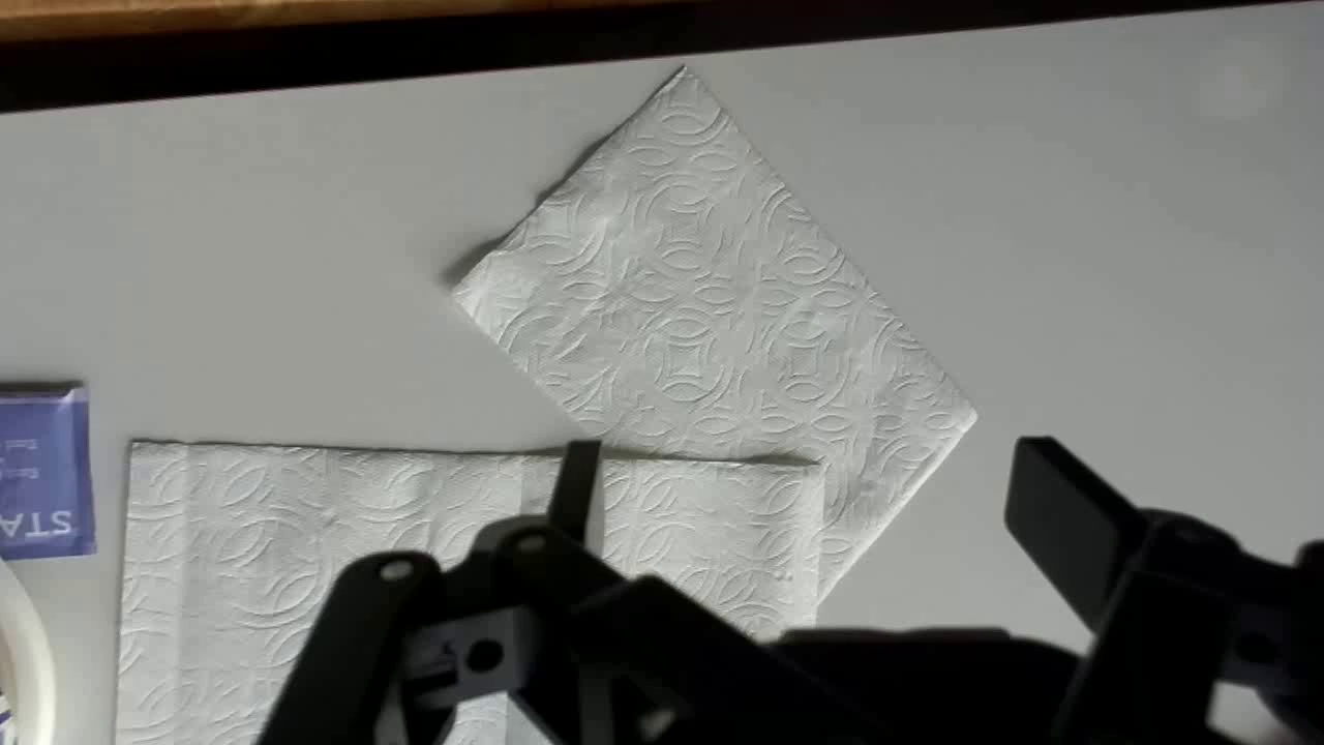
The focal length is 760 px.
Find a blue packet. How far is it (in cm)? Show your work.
Pixel: (48, 526)
Edge pixels: (43, 388), (47, 557)
Span in the image = sqrt((47 - 43)**2 + (557 - 388)**2) = 169 px
Actual span ~ 7.7 cm
Depth = focal length * actual span / span in the image = 760 * 7.7 / 169 = 34.6 cm
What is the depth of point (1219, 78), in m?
0.52
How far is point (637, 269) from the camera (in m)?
0.41
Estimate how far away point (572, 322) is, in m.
0.41
